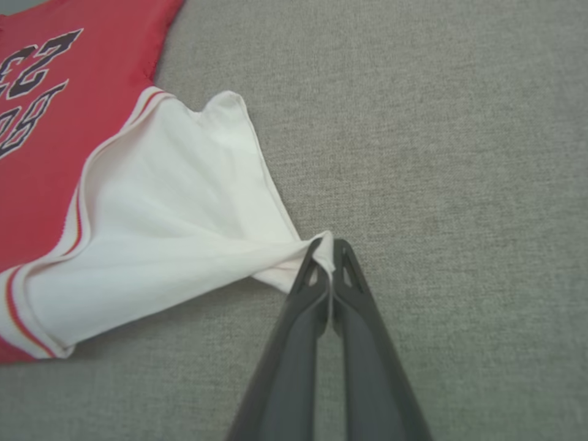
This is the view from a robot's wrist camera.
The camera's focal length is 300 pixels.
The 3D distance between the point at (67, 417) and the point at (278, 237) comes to 11.6 centimeters.
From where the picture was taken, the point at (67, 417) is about 12.8 centimeters away.
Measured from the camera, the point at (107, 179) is 14.8 centimeters away.
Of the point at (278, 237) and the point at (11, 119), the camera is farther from the point at (11, 119).
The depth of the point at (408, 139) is 12.9 centimeters.
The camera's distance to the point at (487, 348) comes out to 9.3 centimeters.
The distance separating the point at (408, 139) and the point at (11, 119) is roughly 25.7 centimeters.
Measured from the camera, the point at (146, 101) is 16.5 centimeters away.
